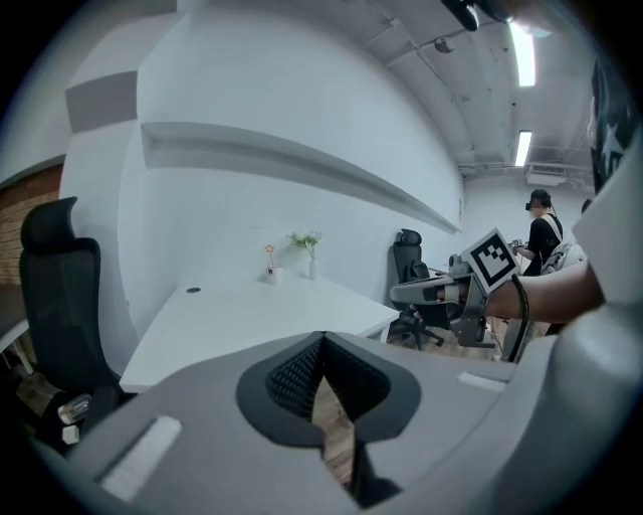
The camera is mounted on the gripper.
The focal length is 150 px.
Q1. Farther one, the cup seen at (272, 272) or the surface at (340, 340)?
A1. the cup seen at (272, 272)

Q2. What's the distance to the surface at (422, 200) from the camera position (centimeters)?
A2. 147.4cm

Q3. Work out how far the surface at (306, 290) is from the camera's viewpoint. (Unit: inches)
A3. 28.1in

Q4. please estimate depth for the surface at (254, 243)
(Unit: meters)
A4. 0.765m

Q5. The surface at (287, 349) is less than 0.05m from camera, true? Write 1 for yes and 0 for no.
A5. 0

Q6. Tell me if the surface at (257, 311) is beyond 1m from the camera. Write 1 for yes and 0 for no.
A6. 0

